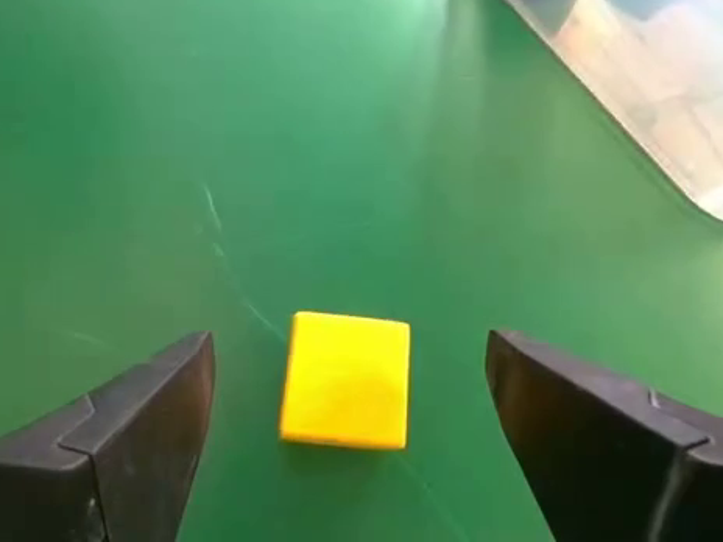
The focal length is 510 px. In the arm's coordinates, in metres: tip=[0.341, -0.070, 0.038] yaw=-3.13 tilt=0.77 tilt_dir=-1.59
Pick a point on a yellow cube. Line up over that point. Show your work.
Yellow cube: at (345, 377)
Spot straight below the gripper: (349, 370)
Error right in the image: about -0.001 m
Error up in the image: about -0.001 m
Image right, in the arm's axes = (cos(yaw), sin(yaw)) = (cos(-3.13), sin(-3.13)) = (-1.000, -0.012)
Image up, in the arm's axes = (-sin(yaw), cos(yaw)) = (0.012, -1.000)
Move = error right * image right + error up * image up = -0.001 * (-1.000, -0.012) + (-0.001) * (0.012, -1.000) = (0.001, 0.001) m
Target = tip + move = (0.341, -0.070) + (0.001, 0.001) = (0.342, -0.069) m
Distance to move = sqrt(0.001^2 + 0.001^2) = 0.001 m
Lined up before the move (within 0.02 m)? 0.001 < 0.02, so yes
